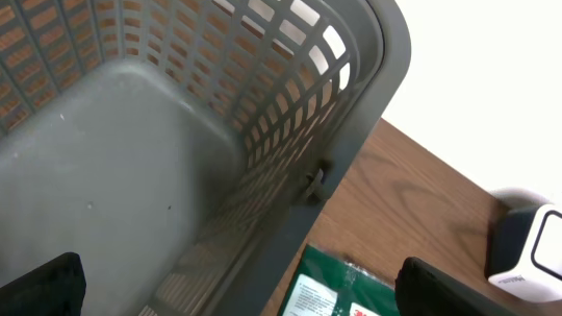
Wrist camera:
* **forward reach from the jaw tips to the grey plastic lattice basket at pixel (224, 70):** 32 cm
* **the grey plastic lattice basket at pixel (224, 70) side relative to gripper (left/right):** left
